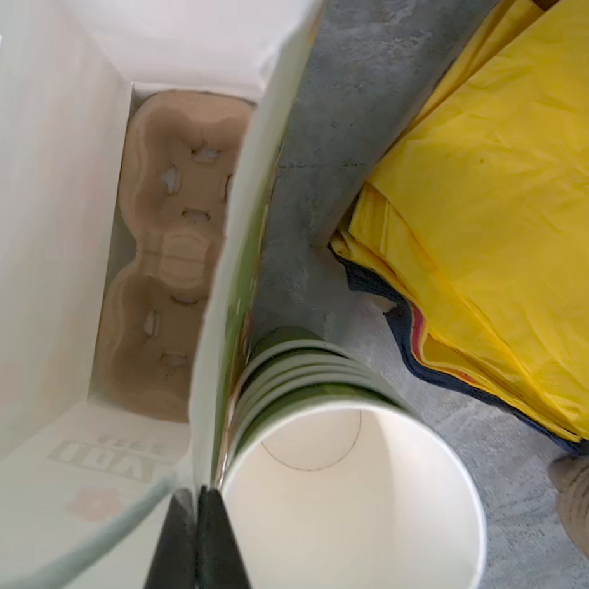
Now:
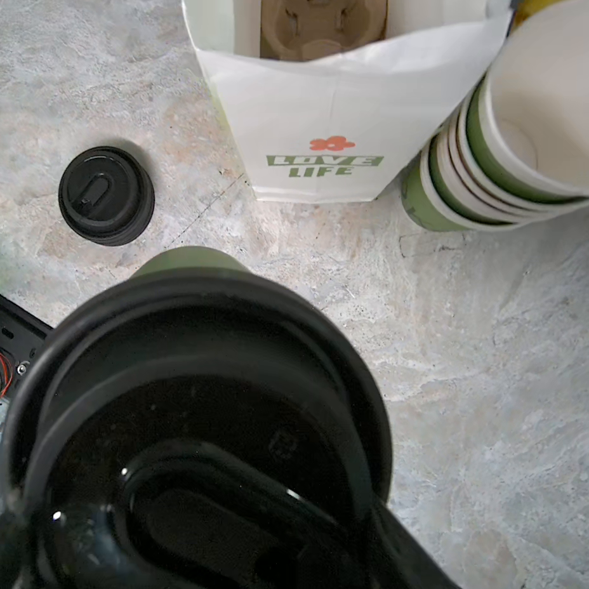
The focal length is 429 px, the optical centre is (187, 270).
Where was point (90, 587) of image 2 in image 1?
moved
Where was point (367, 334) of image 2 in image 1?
hidden
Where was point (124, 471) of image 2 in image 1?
moved
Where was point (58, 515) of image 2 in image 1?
moved
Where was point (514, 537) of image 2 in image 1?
out of view
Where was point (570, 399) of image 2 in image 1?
hidden
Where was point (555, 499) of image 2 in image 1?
out of view
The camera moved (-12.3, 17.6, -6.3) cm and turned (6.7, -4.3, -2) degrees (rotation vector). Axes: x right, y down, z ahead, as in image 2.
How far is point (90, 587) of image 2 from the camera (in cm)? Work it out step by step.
Match in image 1: it moved, so can't triangulate
Estimated depth ≈ 8.5 cm
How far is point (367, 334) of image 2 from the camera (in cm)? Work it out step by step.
Match in image 1: hidden, so can't triangulate
Estimated depth ≈ 39.6 cm
